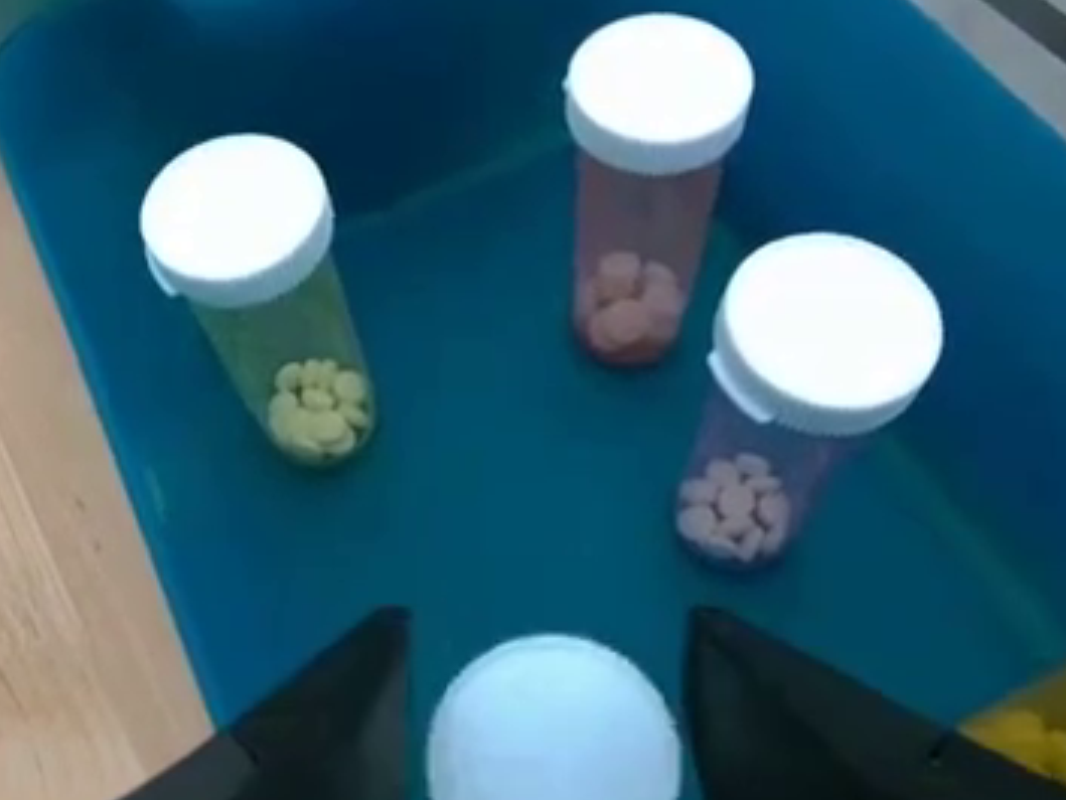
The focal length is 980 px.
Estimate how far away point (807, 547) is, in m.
0.171
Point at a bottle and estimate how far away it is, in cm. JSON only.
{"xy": [554, 765], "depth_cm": 9.7}
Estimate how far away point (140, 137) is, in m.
0.170
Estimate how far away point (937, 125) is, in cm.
13.8
